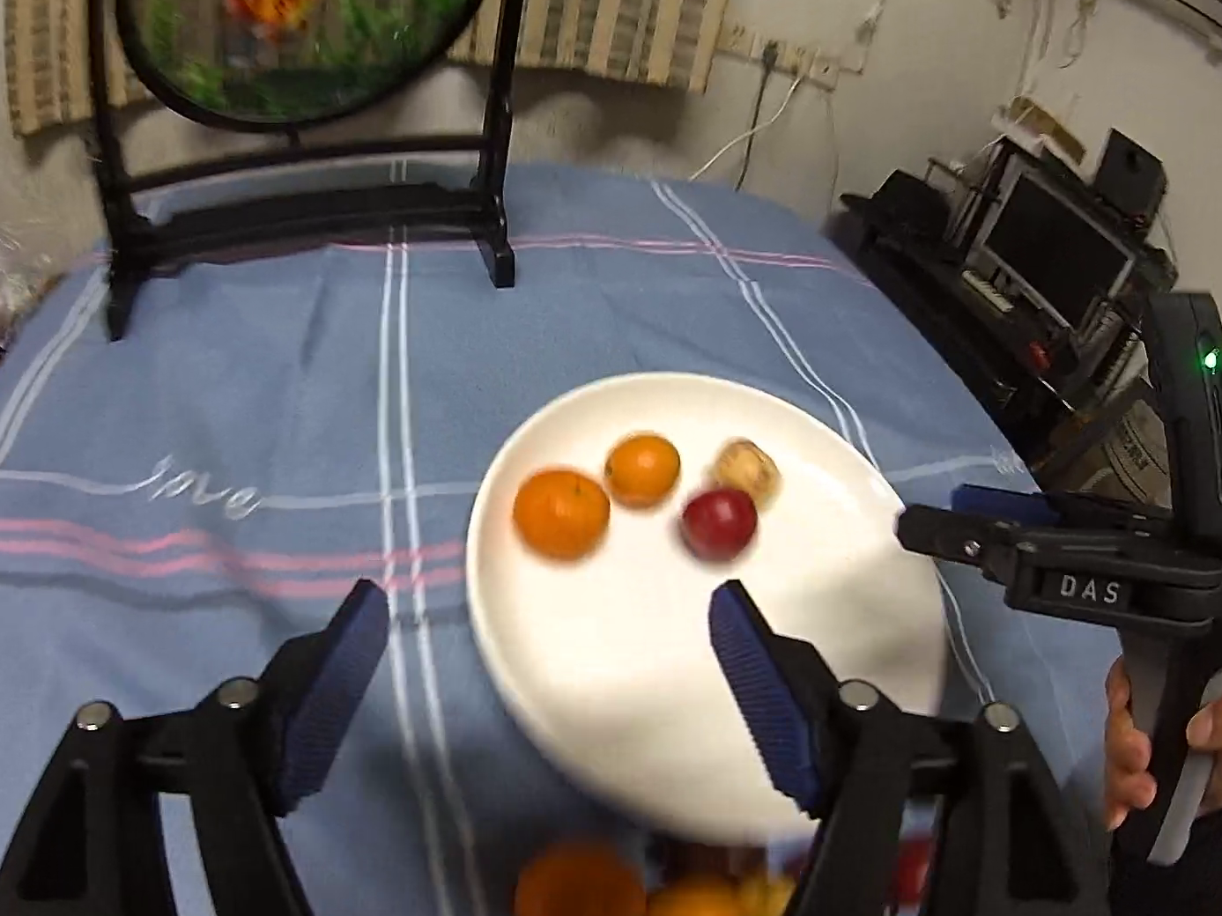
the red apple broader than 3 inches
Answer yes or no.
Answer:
no
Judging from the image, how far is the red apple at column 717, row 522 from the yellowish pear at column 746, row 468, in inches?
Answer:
1.7 inches
